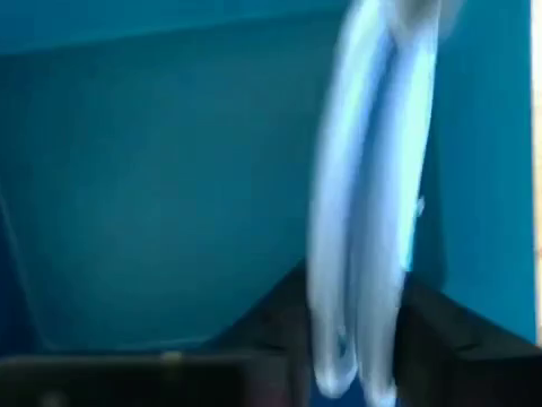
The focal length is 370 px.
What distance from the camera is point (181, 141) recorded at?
210 mm

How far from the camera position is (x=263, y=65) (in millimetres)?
197

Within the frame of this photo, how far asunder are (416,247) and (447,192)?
0.035 meters

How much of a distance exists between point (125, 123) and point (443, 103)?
0.566 ft

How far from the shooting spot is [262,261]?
8.46 inches

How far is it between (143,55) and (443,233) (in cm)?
19.1

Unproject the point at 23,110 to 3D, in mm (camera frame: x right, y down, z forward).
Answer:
(-137, -52, 217)

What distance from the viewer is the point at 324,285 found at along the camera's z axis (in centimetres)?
8.1

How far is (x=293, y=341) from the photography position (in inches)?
2.52

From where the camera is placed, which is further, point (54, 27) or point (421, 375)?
point (54, 27)

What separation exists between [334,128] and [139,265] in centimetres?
18.2

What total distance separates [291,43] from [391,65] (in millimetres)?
130

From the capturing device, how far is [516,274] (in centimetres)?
14.7

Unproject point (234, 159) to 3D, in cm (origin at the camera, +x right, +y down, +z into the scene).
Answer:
(-2.0, -2.4, 20.8)

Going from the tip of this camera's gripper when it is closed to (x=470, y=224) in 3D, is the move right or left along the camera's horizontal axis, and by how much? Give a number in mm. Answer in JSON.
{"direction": "right", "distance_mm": 79}

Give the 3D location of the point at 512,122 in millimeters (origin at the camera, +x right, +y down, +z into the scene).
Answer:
(100, -34, 142)

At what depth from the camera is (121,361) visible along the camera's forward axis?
3.7cm

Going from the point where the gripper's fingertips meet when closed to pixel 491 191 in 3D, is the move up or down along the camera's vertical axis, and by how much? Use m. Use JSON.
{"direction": "up", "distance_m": 0.026}

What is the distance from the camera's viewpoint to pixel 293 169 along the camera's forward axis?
204 millimetres

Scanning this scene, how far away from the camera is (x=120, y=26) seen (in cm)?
19.8

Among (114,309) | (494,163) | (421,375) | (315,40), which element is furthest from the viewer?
(114,309)

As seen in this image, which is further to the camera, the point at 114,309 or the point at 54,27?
the point at 114,309

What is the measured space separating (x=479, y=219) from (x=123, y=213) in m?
0.193

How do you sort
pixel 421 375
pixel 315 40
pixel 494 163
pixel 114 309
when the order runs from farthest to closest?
pixel 114 309 → pixel 315 40 → pixel 494 163 → pixel 421 375

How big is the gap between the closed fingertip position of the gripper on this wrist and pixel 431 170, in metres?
0.114

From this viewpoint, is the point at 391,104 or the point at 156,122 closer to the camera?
the point at 391,104

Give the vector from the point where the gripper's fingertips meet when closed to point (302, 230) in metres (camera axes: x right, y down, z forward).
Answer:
(-0.003, -0.005, 0.101)
